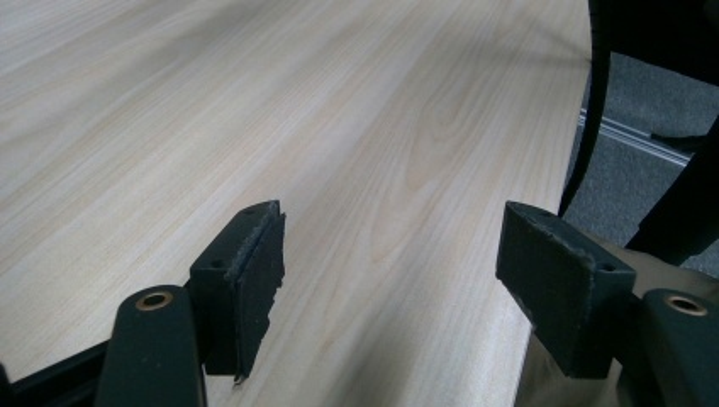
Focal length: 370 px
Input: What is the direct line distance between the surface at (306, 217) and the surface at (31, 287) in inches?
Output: 4.2
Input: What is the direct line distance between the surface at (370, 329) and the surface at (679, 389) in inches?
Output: 4.0
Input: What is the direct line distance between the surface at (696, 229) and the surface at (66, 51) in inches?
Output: 20.4
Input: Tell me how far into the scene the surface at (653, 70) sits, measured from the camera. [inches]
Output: 54.6
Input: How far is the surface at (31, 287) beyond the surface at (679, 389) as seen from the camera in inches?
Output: 3.4
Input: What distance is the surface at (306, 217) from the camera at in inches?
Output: 6.5
